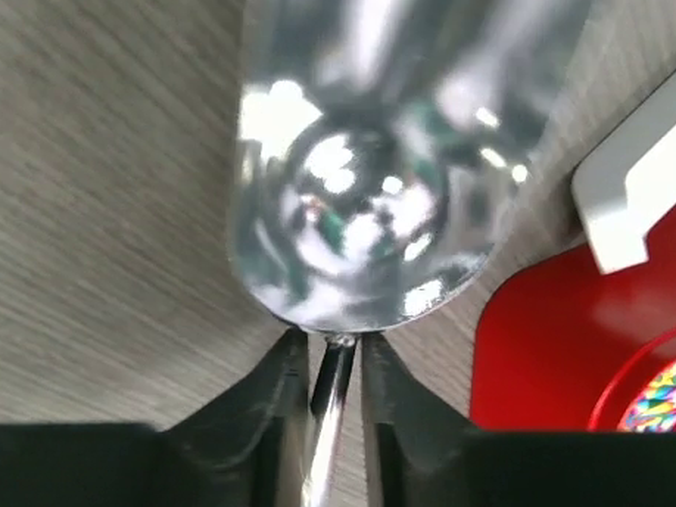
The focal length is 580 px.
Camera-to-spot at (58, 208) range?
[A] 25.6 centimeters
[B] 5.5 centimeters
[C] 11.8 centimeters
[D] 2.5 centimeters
[C]
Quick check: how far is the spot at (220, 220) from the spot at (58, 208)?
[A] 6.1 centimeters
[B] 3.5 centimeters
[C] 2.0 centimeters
[B]
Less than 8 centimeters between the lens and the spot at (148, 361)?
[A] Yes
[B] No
[B]
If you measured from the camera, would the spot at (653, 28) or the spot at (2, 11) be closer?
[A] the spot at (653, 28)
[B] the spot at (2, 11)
[B]
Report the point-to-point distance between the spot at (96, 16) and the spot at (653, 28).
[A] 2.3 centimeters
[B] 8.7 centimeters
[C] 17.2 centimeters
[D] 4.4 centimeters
[C]
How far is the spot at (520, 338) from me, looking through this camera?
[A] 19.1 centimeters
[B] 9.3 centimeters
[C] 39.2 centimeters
[A]
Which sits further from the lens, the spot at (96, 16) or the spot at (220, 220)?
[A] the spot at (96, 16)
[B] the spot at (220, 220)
[B]
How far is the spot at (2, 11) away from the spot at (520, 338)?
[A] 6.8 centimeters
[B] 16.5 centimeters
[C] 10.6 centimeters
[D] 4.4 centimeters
[B]
